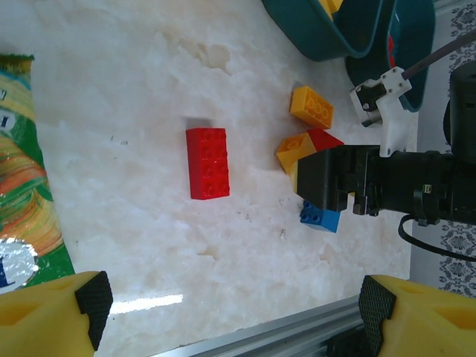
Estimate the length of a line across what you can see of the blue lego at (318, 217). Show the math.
True size ≈ 5.0 cm
Endpoints: (301, 211), (338, 224)
Size in the image = sqrt((338 - 301)^2 + (224 - 211)^2) = 39 px
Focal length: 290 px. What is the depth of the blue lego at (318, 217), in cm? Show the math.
Depth = focal length * true size / size in the image = 290 * 5.0 / 39 = 37.2 cm
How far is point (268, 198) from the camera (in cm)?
34.0
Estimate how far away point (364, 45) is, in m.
0.364
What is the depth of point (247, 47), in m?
0.315
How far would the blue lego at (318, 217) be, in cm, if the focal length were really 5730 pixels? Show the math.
Depth = focal length * true size / size in the image = 5730 * 5.0 / 39 = 734.6 cm
